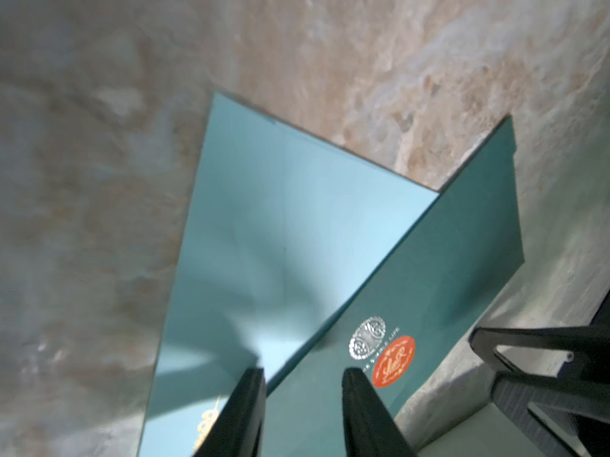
After releasing the light blue envelope at (x=278, y=237), which way in the camera image should the wrist move to get to the dark green envelope at (x=437, y=276), right or left?
Answer: Right
Drawing a vertical line through the dark green envelope at (x=437, y=276), how many of the light blue envelope at (x=278, y=237) and the dark green envelope at (x=437, y=276) lie strictly to its left in the picture: one or none?
Answer: One
Cutting a taut straight cable from the camera to each object, which object, the dark green envelope at (x=437, y=276) or the light blue envelope at (x=278, y=237), gets the shorter cable?
Answer: The light blue envelope
If the only one of the dark green envelope at (x=437, y=276) and the light blue envelope at (x=278, y=237) left unmoved is the one nearest the lens, is the light blue envelope at (x=278, y=237) left unmoved?
Answer: Yes
